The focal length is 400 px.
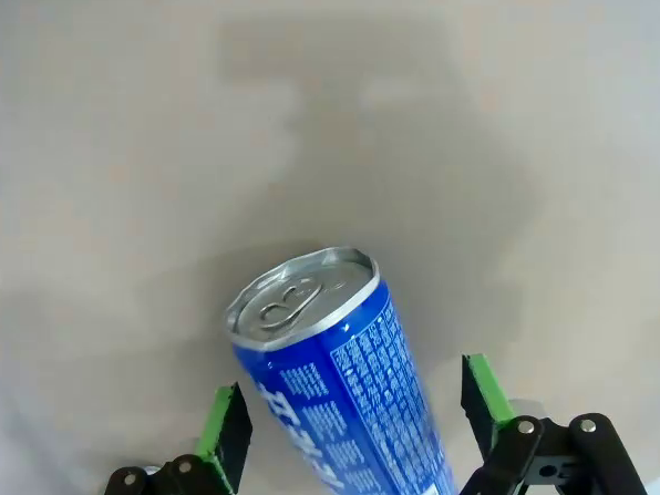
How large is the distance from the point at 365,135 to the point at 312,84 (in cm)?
2.6

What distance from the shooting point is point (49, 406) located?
0.540 ft

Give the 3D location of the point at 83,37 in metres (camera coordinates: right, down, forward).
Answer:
(-0.090, -0.078, 0.113)

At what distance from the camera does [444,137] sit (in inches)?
5.48

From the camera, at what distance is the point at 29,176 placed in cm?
12.8

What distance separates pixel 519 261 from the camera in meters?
0.159

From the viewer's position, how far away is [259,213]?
143 millimetres

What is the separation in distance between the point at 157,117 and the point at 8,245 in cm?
9.1

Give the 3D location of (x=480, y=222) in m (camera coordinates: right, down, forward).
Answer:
(0.059, -0.010, 0.151)

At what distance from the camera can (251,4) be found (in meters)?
0.118

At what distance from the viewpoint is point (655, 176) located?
5.93 inches

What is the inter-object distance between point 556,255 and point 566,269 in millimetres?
11

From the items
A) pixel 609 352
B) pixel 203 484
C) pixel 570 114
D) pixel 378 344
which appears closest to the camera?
pixel 203 484

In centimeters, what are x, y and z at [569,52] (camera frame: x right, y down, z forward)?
(9.7, -8.1, 13.0)

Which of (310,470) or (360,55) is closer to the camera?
(360,55)

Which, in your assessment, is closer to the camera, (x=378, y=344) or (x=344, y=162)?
(x=378, y=344)

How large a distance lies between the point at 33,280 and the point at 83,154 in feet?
0.207

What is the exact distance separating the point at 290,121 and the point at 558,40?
0.369ft

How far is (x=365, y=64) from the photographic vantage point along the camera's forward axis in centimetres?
12.8

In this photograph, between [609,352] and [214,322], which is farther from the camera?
[609,352]

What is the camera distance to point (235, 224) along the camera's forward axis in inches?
5.64

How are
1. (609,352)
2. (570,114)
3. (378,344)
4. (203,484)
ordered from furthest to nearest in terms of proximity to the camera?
(609,352)
(570,114)
(378,344)
(203,484)

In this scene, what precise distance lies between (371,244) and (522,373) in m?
0.108
